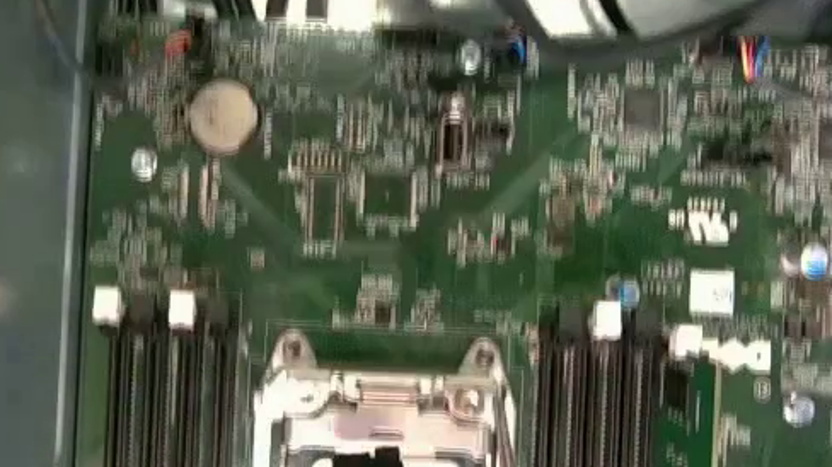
### How far does the camera sit from the small white label seen at x=711, y=285?
A. 31 centimetres B. 20 centimetres
B.

